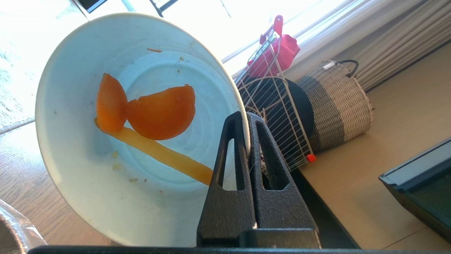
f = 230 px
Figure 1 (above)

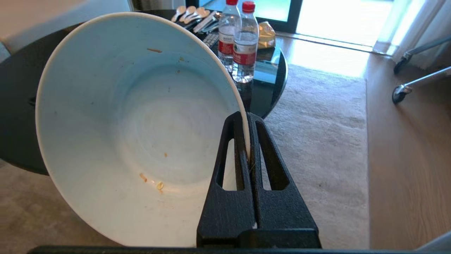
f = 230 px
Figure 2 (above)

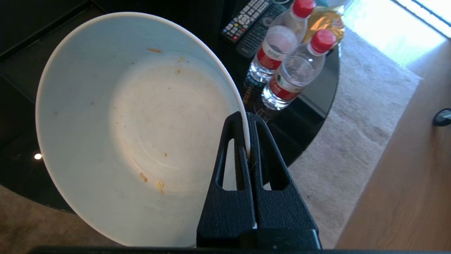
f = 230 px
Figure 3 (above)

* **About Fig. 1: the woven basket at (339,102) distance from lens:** 98.0 centimeters
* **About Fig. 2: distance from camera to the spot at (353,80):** 140.6 centimeters
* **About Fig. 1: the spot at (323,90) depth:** 100.6 centimeters
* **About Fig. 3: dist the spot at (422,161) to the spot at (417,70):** 49.9 centimeters
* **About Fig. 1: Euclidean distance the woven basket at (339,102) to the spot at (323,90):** 8.6 centimeters
